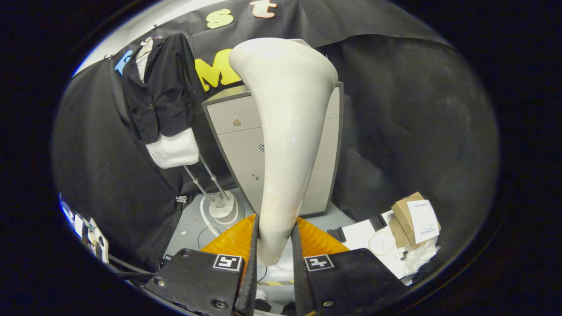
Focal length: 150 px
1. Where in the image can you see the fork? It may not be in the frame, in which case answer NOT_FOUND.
NOT_FOUND
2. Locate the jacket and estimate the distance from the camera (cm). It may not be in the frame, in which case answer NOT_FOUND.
(161, 89), 42.9cm
